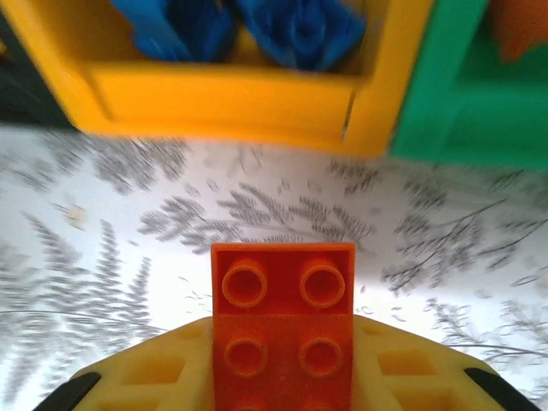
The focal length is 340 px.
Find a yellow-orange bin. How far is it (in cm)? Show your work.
Pixel: (113, 92)
Edges: (44, 78), (408, 78)
Span in the image = 408 - 44 = 364 px
Actual span ≈ 12.0 cm
Distance = focal length * actual span / span in the image = 340 * 12.0 / 364 = 11.2 cm
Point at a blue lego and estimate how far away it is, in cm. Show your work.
Pixel: (306, 34)
Edges: (253, 35), (363, 35)
Span in the image = 363 - 253 = 110 px
Actual span ≈ 4.3 cm
Distance = focal length * actual span / span in the image = 340 * 4.3 / 110 = 13.3 cm
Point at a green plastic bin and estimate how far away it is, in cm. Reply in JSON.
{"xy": [476, 109], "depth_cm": 10.1}
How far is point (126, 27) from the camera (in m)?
0.136
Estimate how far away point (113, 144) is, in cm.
16.5
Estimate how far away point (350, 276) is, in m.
0.079
